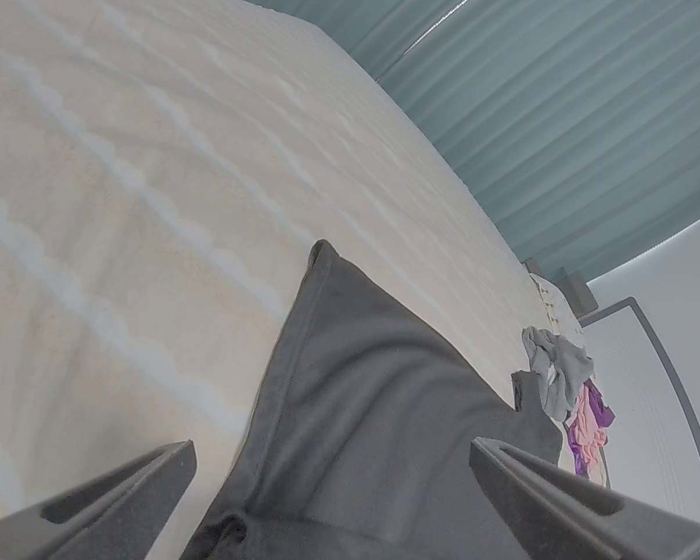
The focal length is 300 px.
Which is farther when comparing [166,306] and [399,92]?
[399,92]

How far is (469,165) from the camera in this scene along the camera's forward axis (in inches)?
60.37

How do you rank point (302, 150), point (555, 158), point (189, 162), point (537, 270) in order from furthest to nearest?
point (537, 270)
point (555, 158)
point (302, 150)
point (189, 162)

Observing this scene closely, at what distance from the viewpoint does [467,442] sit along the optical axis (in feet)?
0.88

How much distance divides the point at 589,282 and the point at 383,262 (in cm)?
215.6

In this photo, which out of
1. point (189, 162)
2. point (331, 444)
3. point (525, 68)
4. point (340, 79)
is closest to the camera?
point (331, 444)

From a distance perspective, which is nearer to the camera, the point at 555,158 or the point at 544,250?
the point at 555,158

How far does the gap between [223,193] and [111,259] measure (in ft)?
0.33

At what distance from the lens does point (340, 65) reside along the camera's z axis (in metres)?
0.82

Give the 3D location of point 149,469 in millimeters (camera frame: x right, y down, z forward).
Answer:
(-55, 51, 63)

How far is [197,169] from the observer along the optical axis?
0.654ft

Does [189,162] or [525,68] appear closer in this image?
[189,162]

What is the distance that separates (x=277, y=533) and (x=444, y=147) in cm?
170.7

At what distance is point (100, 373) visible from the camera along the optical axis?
0.10 metres

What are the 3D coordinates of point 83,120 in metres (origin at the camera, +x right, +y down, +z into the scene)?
(-0.172, -0.109, 0.142)

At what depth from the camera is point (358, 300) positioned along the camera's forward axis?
24.6 cm

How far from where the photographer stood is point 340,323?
0.22m

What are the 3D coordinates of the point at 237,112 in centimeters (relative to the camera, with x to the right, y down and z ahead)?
(-11.1, -17.1, 27.2)

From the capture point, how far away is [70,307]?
101 mm

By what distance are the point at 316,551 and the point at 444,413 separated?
0.586 ft

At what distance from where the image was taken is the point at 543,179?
1476 mm

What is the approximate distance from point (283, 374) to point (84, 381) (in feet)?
0.34

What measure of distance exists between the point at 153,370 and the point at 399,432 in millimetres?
173
